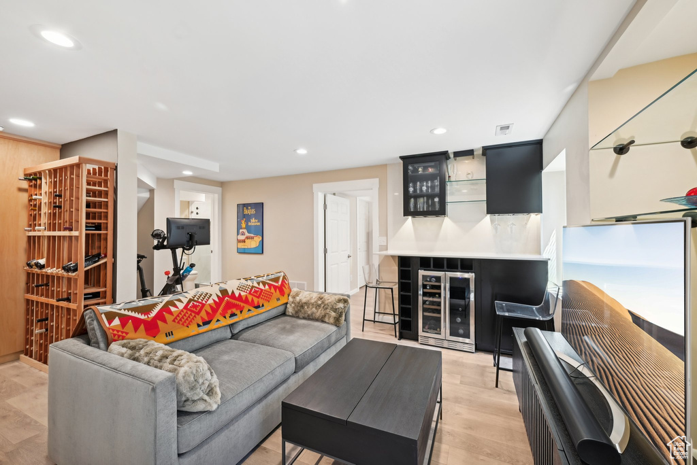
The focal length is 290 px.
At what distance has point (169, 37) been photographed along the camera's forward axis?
1.54 metres

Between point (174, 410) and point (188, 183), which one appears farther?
point (188, 183)

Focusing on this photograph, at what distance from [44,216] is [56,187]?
0.40 metres

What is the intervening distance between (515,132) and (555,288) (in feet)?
5.38

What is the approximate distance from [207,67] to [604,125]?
2551 millimetres

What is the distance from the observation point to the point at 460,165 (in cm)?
397

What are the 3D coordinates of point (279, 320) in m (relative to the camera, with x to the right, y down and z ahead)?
(-0.69, 0.88, 2.86)

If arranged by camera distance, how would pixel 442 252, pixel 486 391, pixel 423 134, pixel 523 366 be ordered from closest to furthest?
pixel 523 366 < pixel 486 391 < pixel 423 134 < pixel 442 252

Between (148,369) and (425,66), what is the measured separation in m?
2.31

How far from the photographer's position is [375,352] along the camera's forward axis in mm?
2148

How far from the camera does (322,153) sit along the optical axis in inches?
151

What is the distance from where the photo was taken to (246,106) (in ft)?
7.93

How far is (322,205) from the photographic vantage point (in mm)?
5113

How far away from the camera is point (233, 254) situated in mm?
5836

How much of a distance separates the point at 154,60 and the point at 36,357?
3.40 m

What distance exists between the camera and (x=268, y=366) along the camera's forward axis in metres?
1.92

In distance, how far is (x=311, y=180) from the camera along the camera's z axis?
5090mm

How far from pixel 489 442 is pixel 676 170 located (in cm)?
183

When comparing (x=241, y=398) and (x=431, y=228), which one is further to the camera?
(x=431, y=228)

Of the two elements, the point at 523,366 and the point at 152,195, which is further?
the point at 152,195

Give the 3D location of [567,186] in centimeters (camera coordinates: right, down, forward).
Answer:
(175, -37, 230)

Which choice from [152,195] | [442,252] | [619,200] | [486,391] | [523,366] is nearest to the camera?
[619,200]

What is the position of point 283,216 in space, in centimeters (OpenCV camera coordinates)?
(-121, -30, 536)
